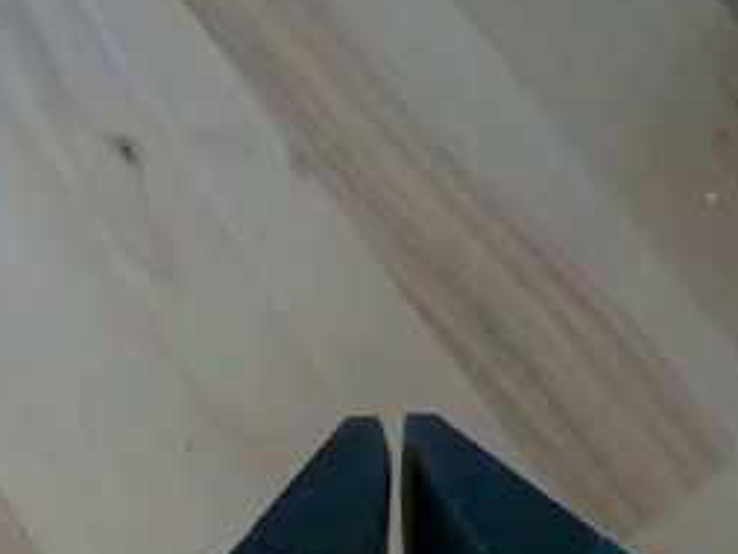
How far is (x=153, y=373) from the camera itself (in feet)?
0.642

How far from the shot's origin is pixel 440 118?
0.201 metres

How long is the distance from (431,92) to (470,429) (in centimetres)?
7.0

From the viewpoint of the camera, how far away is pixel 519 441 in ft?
0.632

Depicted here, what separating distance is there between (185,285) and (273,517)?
0.411 feet

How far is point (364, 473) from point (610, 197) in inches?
4.95

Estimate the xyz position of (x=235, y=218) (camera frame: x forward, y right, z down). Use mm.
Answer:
(199, -28, -12)

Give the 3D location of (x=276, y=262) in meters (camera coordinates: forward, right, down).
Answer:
(0.198, -0.020, -0.003)

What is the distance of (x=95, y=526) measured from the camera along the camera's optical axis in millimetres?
192

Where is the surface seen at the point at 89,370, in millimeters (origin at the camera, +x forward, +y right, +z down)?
(196, -59, 20)

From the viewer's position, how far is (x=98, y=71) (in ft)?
0.670

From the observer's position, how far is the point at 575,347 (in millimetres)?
195

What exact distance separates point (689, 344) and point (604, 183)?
1.44 inches

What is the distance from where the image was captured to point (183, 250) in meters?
0.199

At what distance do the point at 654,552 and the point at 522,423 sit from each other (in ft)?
0.117

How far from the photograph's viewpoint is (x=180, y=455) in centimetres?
19.4

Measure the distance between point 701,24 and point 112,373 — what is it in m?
0.143

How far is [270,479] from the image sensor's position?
193 millimetres
